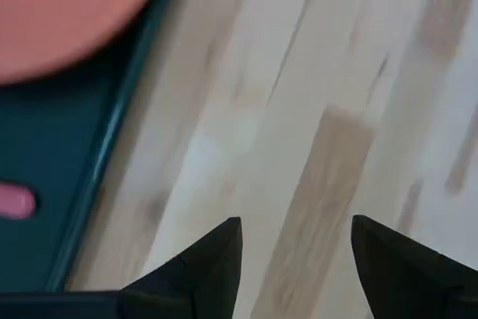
Q1. In an upside-down mirrored copy of this picture, flipped only top to bottom, which half holds the part of the smooth green tray at [39, 125]: left or right?
A1. left

Q2. If the robot turned its wrist camera as little as possible so that the smooth green tray at [39, 125] ended up dead centre, would it turn right or left?
A2. left

